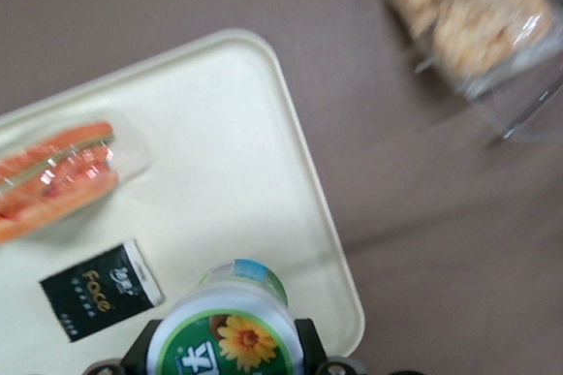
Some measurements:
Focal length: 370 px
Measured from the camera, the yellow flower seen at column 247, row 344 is 12 cm away.
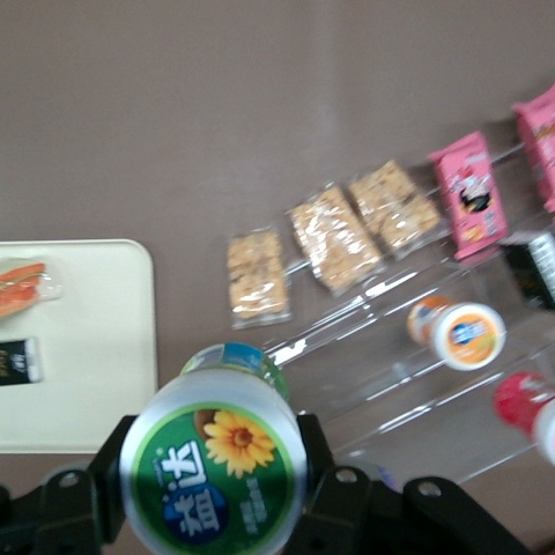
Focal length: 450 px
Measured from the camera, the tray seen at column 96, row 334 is 55 cm away.
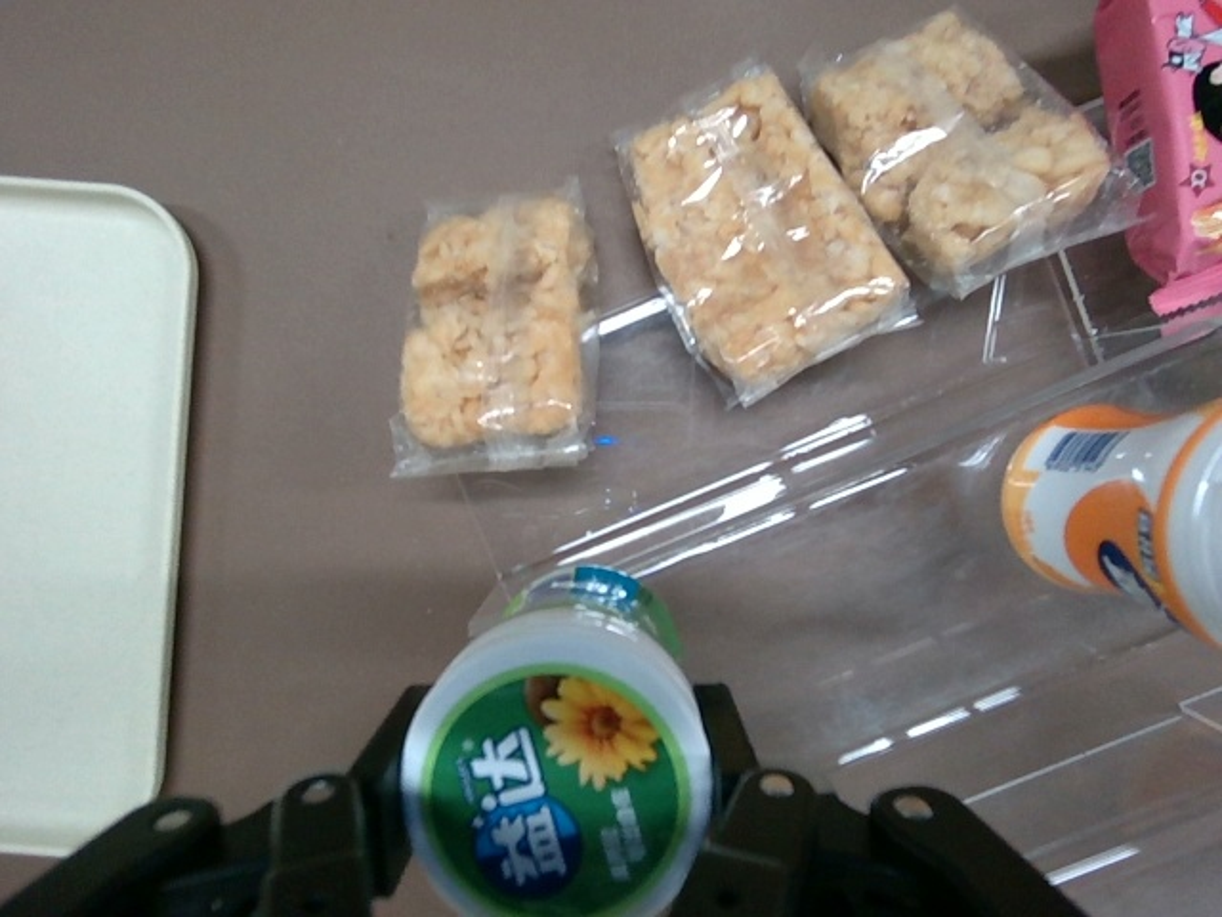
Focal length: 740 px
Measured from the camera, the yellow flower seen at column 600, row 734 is 12 cm away.
